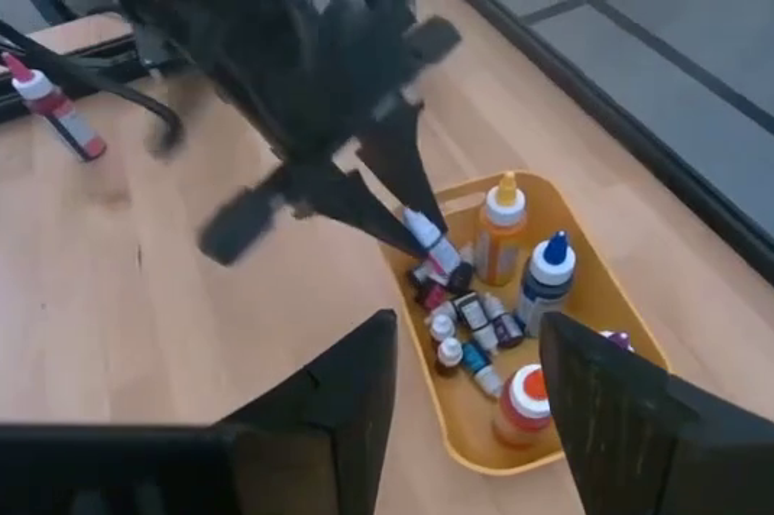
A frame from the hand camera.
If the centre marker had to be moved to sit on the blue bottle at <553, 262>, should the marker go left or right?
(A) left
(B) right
B
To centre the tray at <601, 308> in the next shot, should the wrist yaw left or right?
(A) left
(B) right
B
